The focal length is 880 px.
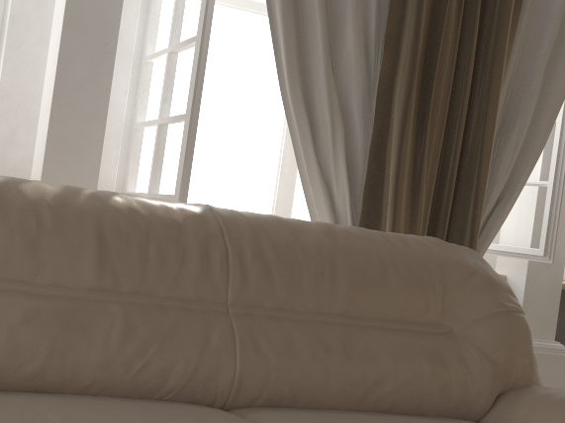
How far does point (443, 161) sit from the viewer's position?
3.18 m

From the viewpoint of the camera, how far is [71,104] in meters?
2.98

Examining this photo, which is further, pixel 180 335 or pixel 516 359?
pixel 516 359

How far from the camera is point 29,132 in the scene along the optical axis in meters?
3.27

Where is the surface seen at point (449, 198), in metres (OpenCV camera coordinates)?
(0.59, -0.05, 3.16)

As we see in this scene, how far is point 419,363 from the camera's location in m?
2.16

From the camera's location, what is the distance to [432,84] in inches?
121

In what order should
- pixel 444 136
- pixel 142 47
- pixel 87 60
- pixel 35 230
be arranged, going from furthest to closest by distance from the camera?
1. pixel 142 47
2. pixel 444 136
3. pixel 87 60
4. pixel 35 230

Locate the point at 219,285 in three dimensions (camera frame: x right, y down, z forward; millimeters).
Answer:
(-147, 171, 2029)

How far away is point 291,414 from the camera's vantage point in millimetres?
1888

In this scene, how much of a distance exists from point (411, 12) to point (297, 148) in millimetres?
598

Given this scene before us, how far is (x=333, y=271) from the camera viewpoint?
7.18ft

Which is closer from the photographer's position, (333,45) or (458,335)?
(458,335)

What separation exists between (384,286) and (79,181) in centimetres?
125

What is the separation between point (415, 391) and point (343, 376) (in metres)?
0.20

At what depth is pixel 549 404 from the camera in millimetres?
2160

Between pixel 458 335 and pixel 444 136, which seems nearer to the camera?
pixel 458 335

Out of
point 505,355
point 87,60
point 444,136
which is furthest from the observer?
point 444,136

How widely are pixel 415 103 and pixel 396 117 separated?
0.12 metres

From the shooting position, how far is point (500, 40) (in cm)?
319

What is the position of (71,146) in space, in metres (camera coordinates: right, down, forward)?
(-0.73, -0.22, 2.98)

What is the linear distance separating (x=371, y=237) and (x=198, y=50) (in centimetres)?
100

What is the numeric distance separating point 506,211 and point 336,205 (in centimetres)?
70
